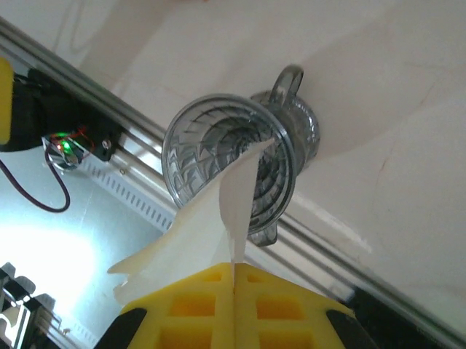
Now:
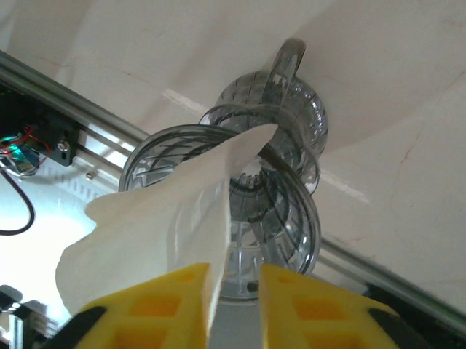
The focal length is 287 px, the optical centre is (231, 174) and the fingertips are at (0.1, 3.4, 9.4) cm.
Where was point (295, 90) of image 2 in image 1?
[295, 105]
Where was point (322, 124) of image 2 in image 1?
[315, 134]
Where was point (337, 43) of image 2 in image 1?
[329, 73]
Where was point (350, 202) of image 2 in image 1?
[338, 205]
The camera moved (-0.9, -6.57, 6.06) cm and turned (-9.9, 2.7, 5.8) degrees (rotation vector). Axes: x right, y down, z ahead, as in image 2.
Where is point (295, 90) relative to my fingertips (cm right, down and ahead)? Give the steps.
Match in image 1: (295, 105)
Lens distortion: small
Without the rotation = (295, 105) rotated by (9.9, -2.7, -5.8) degrees = (274, 45)
Disparity in y = 45 − 90 = -45 px
Pixels from centre = 45 − 174 = -129 px
Depth = (focal length × move down − pixels from centre × move ahead) ÷ disparity = (287 × (-6.57) − (-129) × 6.06) ÷ (-45) = (-1885.59 − (-781.74)) ÷ (-45) = -1103.85 ÷ (-45) = 24.5 cm
Right of the camera = (x − centre x) × depth ÷ focal length = (295 − 231) × 24.5 ÷ 287 = 5.5 cm
Down from the camera = (y − centre y) × depth ÷ focal length = (90 − 174) × 24.5 ÷ 287 = -7.2 cm
Offset = (right, down, depth) − fingertips = (5.5, -7.2, 24.5) − (0.1, 3.4, 9.4) = (5.4, -10.6, 15.1) cm
Between the fingers? no
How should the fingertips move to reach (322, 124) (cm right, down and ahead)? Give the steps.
Match in image 1: (315, 134)
Lens distortion: small
Without the rotation = (315, 134) rotated by (9.9, -2.7, -5.8) degrees = (297, 75)
Disparity in y = 75 − 124 = -49 px
Pixels from centre = 75 − 174 = -99 px
Depth = (focal length × move down − pixels from centre × move ahead) ÷ disparity = (287 × (-6.57) − (-99) × 6.06) ÷ (-49) = (-1885.59 − (-599.94)) ÷ (-49) = -1285.65 ÷ (-49) = 26.2 cm
Right of the camera = (x − centre x) × depth ÷ focal length = (322 − 231) × 26.2 ÷ 287 = 8.3 cm
Down from the camera = (y − centre y) × depth ÷ focal length = (124 − 174) × 26.2 ÷ 287 = -4.6 cm
Offset = (right, down, depth) − fingertips = (8.3, -4.6, 26.2) − (0.1, 3.4, 9.4) = (8.2, -8.0, 16.8) cm
Between the fingers? no
